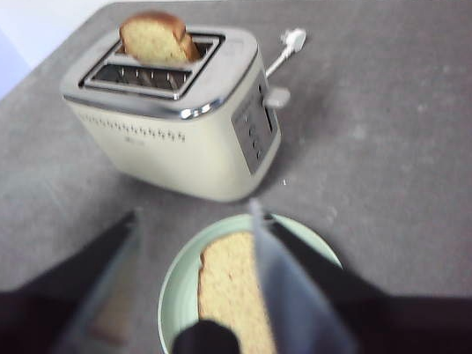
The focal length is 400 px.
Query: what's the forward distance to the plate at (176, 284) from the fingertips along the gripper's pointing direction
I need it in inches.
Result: 10.7
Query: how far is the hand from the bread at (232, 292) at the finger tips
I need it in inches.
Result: 13.1
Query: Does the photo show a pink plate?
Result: no
